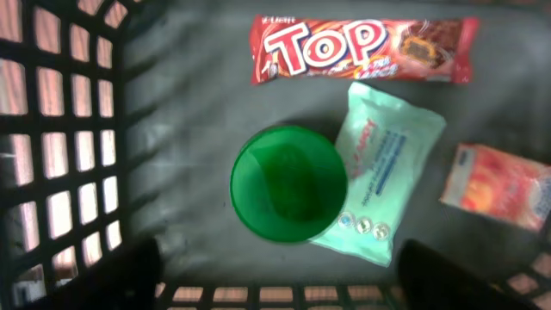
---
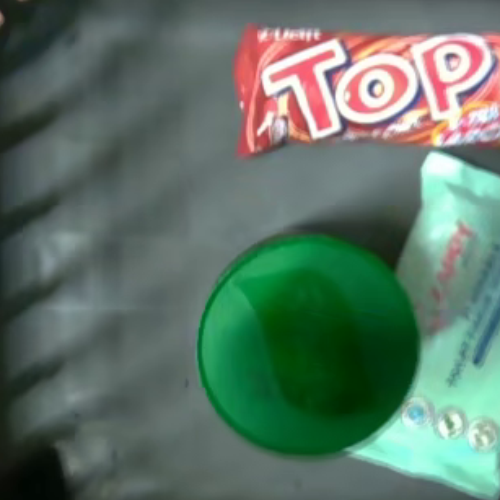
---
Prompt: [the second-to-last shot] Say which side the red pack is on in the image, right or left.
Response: right

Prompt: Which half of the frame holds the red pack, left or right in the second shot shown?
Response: right

